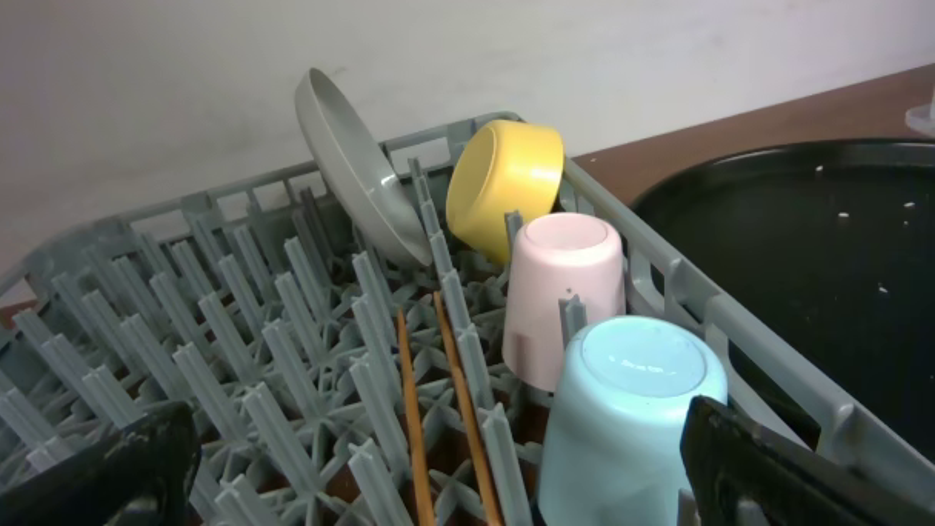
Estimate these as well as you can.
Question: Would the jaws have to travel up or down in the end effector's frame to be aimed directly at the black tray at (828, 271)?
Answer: In the gripper frame, pointing straight at the black tray at (828, 271) requires the gripper to move down.

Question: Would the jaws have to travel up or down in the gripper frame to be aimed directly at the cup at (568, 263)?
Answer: In the end effector's frame, the vertical direction toward the cup at (568, 263) is down.

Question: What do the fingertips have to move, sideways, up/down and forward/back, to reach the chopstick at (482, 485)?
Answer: That's 1.9 centimeters to the right, 13.7 centimeters down and 9.6 centimeters forward.

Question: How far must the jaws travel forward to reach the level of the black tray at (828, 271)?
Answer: Looks like 23.6 centimeters.

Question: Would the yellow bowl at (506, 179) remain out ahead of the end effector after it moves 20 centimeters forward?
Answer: yep

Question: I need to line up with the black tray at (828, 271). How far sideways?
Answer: 27.1 centimeters to the right to line up with the black tray at (828, 271).

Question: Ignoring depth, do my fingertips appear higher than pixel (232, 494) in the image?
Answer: Yep.

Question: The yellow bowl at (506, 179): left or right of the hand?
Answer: I'd say right.

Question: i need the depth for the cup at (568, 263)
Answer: Maybe 25.2 centimeters.

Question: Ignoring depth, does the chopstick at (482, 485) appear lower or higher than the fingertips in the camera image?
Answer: In the camera image, the chopstick at (482, 485) appears lower than the fingertips.

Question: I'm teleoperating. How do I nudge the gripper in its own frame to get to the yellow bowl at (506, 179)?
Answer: In the gripper's own frame, the offset from the fingertips to the yellow bowl at (506, 179) is 4.4 centimeters to the right, 3.9 centimeters down and 26.9 centimeters forward.

